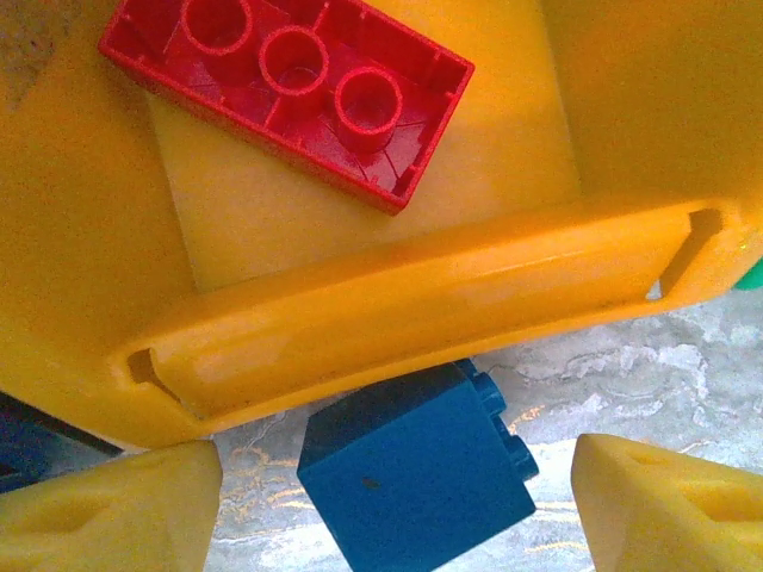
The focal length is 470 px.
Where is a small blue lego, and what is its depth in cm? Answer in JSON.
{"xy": [414, 471], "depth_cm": 9.0}
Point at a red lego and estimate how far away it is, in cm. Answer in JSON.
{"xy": [346, 92], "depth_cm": 9.1}
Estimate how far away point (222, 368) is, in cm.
7.5
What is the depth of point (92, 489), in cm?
7.0
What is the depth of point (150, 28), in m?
0.092
